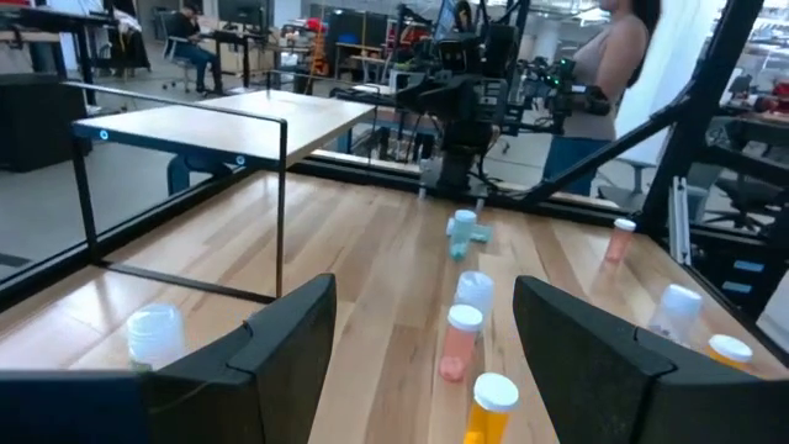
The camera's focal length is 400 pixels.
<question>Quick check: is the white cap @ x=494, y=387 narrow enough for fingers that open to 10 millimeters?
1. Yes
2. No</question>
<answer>2. No</answer>
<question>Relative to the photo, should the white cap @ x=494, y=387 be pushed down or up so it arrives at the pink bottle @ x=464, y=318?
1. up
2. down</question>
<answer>1. up</answer>
